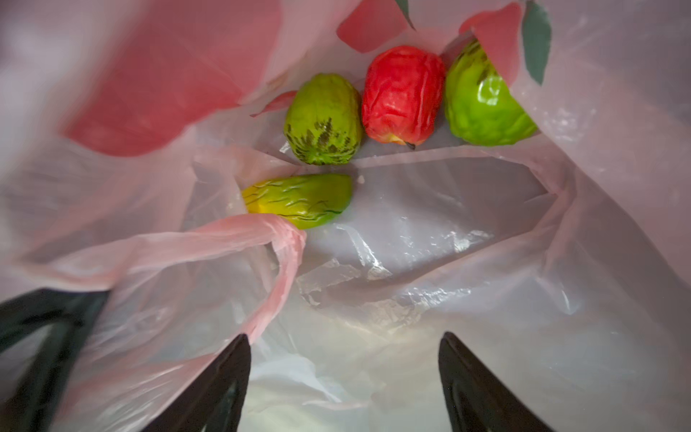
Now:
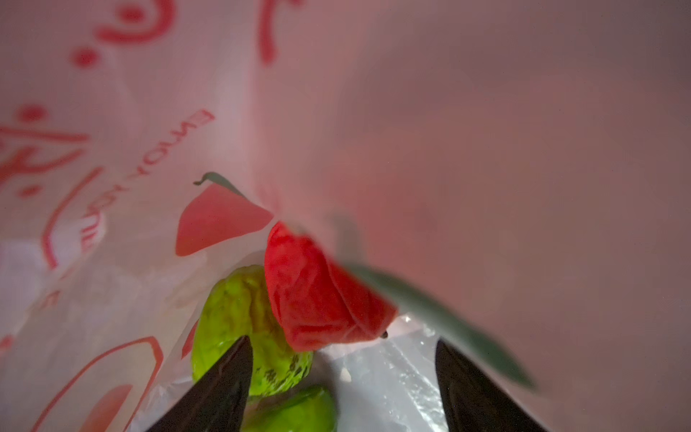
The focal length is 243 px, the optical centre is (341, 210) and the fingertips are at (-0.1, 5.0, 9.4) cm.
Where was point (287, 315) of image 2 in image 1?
[385, 100]
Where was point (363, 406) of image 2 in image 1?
[368, 200]
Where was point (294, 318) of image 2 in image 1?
[389, 102]
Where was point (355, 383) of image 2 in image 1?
[367, 185]
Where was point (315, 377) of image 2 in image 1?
[346, 171]
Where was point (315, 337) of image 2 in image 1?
[393, 119]
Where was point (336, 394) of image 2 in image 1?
[353, 188]
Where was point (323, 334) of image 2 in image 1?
[399, 119]
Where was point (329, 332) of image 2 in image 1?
[403, 119]
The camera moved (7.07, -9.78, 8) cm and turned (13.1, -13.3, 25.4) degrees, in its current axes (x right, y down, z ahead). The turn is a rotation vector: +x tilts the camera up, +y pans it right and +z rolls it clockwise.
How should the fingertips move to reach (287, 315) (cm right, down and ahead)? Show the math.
In image 1: (385, 100)
Lens distortion: small, but non-square pixels can throw off triangulation
Depth by eye ~ 10.7 cm
Right of the camera ~ -2.4 cm
Down from the camera ~ 4.3 cm
From the fingertips = (right, down, depth) - fingertips = (-2.4, 4.3, 10.7) - (-0.1, 5.0, 9.4) = (-2.3, -0.7, 1.3) cm
Would closing now pinch that exact spot? maybe
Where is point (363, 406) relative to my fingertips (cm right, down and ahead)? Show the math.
In image 1: (368, 200)
Lens distortion: small
Corrected for the turn = (368, 200) rotated by (-13.1, 13.3, -25.4) degrees = (432, 231)
Disparity in y = 231 - 406 = -175 px
Pixels from centre = 231 - 210 = 21 px
Depth = (focal length * move down - pixels from centre * move ahead) / disparity = (243 * (-9.78) - 21 * 8) / (-175) = (-2376.54 - 168) / (-175) = -2544.54 / (-175) = 14.5 cm
Right of the camera ~ 1.3 cm
Down from the camera ~ 11.0 cm
From the fingertips = (right, down, depth) - fingertips = (1.3, 11.0, 14.5) - (-0.1, 5.0, 9.4) = (1.4, 6.0, 5.1) cm
Would closing now pinch that exact spot? no
